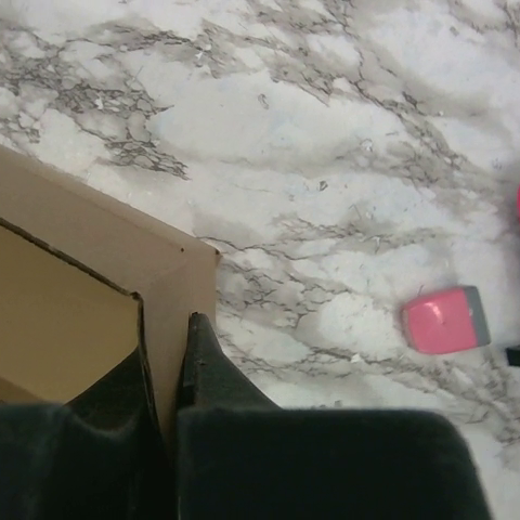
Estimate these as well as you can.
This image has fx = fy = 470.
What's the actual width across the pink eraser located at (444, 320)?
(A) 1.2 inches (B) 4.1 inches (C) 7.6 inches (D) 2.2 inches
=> D
